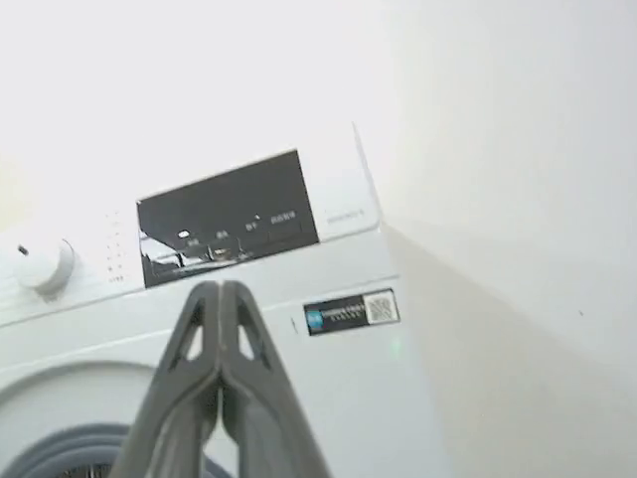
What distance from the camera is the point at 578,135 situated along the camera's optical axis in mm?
641

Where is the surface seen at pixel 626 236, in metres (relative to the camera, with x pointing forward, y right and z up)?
(0.627, 0.343, 0.002)

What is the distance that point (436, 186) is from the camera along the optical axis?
665 mm

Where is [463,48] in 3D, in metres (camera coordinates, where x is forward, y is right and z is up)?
(0.666, 0.174, 0.235)

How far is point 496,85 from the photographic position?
657 millimetres

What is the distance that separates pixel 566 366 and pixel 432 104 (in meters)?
0.353

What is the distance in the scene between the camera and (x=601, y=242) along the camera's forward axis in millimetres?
631

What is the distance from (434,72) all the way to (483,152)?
11.9 cm

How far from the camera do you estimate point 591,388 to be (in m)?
0.620

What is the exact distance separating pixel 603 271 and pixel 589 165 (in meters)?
0.123

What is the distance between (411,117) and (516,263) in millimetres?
221

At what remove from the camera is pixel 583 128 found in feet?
2.103

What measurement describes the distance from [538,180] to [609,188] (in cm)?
7.4

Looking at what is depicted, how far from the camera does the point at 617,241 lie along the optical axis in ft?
2.063

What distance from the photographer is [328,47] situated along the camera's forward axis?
2.274 ft

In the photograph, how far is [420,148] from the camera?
67.0 cm

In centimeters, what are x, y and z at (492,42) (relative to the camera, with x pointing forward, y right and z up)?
(66.3, 20.7, 24.0)
